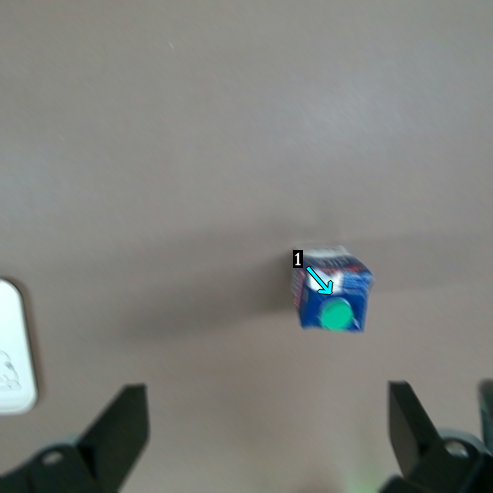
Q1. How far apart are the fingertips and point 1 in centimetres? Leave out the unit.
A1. 25.5

